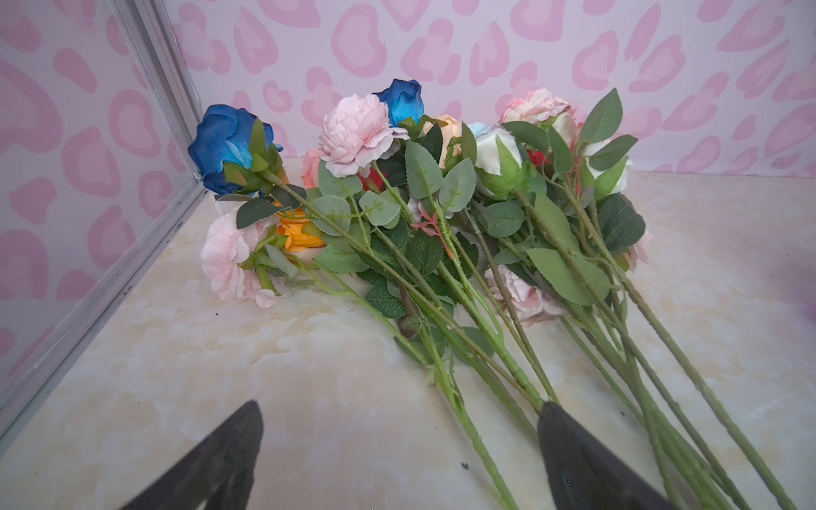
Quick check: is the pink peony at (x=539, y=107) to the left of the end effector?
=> no
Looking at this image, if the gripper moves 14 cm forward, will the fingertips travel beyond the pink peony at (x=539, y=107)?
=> no
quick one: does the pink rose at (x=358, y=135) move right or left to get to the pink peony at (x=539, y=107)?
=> right
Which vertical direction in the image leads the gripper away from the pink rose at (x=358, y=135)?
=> down
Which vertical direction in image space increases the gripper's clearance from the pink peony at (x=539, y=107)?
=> down
